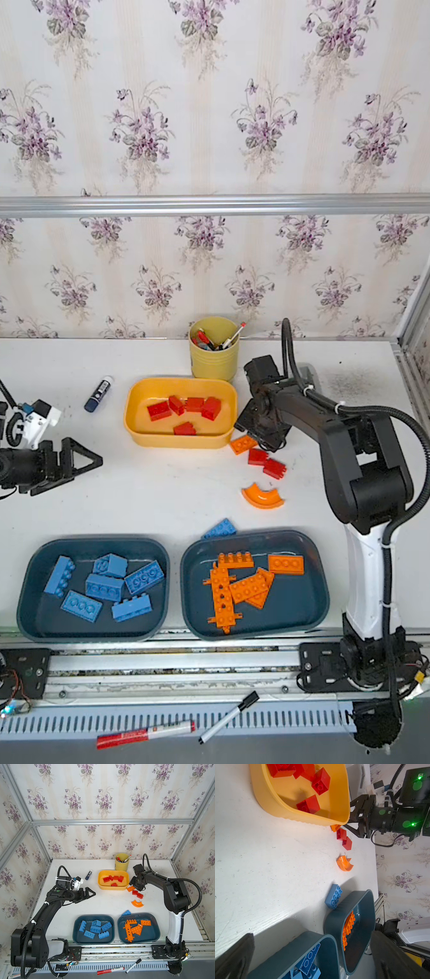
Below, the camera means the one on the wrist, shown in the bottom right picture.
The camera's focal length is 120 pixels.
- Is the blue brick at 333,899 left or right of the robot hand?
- Right, as far as I can tell.
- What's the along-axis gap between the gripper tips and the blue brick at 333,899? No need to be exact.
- About 22 cm along the axis.
